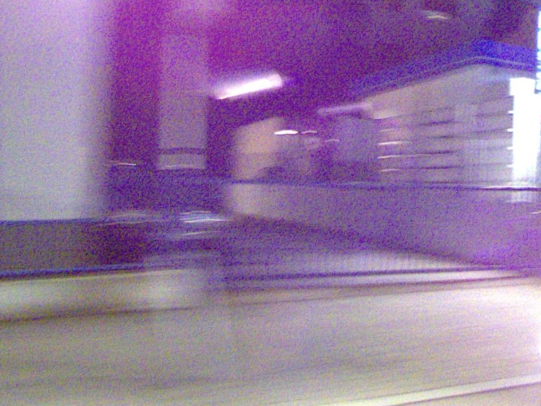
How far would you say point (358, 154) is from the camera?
19364 mm

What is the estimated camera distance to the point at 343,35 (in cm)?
3105

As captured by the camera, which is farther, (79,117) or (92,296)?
(79,117)

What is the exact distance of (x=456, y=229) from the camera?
512 inches

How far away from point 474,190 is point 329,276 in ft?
14.1

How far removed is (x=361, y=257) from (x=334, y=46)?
2139cm

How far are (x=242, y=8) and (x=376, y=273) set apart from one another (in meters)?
29.9

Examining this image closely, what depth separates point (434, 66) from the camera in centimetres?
2227

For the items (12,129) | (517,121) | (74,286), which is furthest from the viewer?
(517,121)

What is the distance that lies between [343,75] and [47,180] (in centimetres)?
2506

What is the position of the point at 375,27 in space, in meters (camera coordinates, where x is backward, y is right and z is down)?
(-37.56, 5.58, -9.01)

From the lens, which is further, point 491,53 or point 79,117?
point 491,53

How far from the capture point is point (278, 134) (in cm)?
2472

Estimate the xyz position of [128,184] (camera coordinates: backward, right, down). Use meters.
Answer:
(-11.58, -2.05, -0.29)

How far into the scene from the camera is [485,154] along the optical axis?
1305cm

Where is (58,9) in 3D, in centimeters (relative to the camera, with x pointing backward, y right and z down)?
(-1055, -278, -255)

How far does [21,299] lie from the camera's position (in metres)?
8.12

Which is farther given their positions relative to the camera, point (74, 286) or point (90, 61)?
point (90, 61)

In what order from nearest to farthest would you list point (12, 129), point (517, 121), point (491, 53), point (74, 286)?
point (74, 286), point (12, 129), point (517, 121), point (491, 53)

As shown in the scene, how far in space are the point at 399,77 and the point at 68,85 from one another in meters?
16.2

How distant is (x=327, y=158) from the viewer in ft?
70.3

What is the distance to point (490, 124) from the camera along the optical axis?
42.5ft

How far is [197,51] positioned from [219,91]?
2.91 m
